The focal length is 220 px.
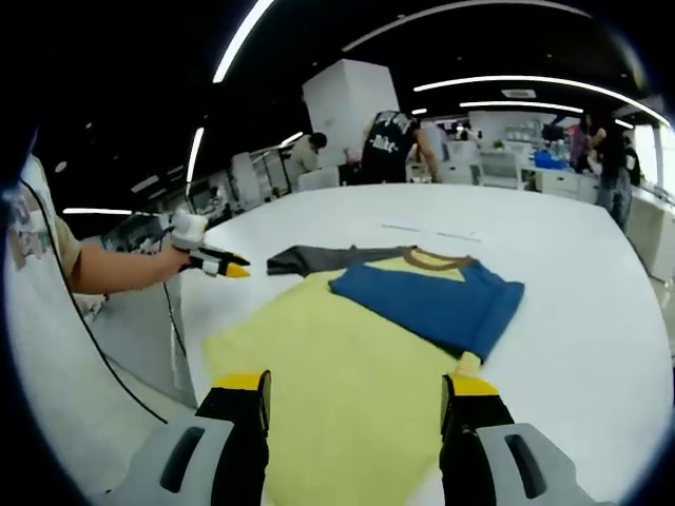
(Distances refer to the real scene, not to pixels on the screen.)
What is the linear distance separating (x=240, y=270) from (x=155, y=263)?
0.18 m

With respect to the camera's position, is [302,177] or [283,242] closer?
[283,242]

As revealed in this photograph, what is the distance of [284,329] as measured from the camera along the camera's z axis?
1.011 ft

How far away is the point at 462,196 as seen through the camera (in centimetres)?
73.1

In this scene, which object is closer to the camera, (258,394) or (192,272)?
(258,394)

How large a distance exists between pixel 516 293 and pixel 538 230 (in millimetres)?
303

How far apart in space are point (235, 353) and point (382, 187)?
43.62 inches

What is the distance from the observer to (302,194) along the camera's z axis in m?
1.70

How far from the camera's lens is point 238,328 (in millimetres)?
333

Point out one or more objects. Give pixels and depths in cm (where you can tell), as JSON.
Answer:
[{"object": "white table", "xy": [600, 295]}, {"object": "brown collar", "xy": [434, 256], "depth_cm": 39.8}, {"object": "thin pale strip", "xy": [426, 233], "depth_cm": 50.8}, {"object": "cable", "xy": [109, 367]}]

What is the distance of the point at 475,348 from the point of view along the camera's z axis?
0.20 metres

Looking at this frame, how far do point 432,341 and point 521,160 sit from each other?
2238mm

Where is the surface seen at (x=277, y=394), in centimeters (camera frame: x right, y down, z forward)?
(-7.8, 14.0, 21.0)

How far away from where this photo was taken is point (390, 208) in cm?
75.9

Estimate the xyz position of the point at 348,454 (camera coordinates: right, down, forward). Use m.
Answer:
(0.000, 0.157, 0.139)

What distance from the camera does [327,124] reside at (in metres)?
3.04

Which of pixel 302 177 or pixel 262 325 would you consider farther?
pixel 302 177

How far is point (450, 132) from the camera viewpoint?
3.96 m
